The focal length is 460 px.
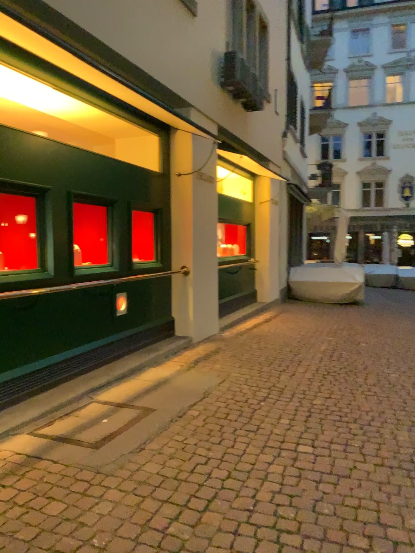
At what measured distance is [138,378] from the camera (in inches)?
173

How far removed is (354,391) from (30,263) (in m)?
3.14

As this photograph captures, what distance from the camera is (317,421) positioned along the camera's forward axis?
3.50 metres

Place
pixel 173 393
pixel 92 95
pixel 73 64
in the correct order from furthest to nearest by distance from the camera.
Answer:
pixel 92 95 → pixel 173 393 → pixel 73 64

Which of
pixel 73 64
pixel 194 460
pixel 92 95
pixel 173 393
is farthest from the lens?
pixel 92 95

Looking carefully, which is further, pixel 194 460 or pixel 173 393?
pixel 173 393

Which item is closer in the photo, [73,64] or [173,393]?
[73,64]

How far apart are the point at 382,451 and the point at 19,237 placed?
3.27 metres

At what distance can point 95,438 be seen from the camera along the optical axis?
304cm

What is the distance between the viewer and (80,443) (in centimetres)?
297

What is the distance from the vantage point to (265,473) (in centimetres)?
270

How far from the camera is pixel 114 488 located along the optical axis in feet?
8.11

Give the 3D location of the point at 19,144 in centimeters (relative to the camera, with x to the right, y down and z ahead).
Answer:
(-148, -99, 362)

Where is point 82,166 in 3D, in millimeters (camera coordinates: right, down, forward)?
(-1189, -994, 4379)

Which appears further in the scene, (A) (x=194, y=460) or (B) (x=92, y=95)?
(B) (x=92, y=95)

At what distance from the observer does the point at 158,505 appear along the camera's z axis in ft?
7.68

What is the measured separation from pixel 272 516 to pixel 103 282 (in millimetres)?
3099

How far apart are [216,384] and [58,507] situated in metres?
2.20

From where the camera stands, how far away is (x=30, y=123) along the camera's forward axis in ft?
12.3

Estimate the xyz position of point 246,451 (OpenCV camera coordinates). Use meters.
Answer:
(0.26, 1.17, 2.97)

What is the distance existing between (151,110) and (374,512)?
12.0 feet

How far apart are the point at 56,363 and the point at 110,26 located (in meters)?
3.14

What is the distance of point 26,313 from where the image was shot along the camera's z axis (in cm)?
373
